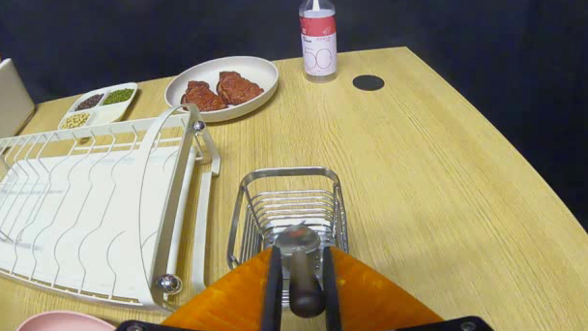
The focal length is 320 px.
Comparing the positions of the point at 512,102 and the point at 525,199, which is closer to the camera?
the point at 525,199

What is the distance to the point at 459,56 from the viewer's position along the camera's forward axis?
0.632 m

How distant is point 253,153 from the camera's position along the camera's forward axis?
374mm

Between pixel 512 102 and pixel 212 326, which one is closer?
pixel 212 326

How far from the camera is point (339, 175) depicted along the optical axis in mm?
335

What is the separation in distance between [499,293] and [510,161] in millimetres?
187

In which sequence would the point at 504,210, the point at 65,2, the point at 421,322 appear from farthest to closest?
the point at 65,2 > the point at 504,210 > the point at 421,322

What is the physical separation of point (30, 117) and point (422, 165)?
751 millimetres

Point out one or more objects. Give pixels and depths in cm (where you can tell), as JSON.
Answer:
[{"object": "white dish rack", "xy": [77, 213], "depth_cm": 30.5}, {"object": "wooden table", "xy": [445, 179], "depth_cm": 31.2}, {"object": "spoon", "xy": [301, 266]}, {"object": "water bottle", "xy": [318, 31]}, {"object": "wire basket", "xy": [290, 198]}]

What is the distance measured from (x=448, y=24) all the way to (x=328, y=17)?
1.149ft

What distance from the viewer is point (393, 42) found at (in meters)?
0.610

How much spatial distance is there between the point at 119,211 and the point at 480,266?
1.178ft

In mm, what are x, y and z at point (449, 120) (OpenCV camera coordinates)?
(206, -63, 381)

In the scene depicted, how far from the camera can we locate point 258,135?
0.398m

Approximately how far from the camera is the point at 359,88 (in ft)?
1.511

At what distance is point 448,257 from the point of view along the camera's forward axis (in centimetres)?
24.5

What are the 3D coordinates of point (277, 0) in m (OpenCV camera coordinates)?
(-0.035, -0.364, 0.536)

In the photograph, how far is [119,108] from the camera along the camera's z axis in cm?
47.3
